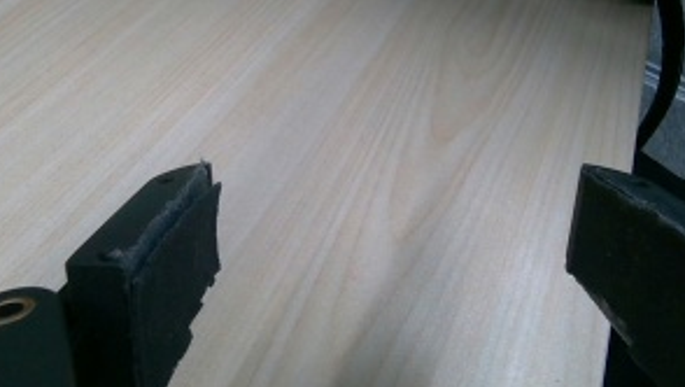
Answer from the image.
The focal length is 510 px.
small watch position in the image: No small watch in this image.
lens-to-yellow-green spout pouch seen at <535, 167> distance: Yellow-green spout pouch not found.
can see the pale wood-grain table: Yes.
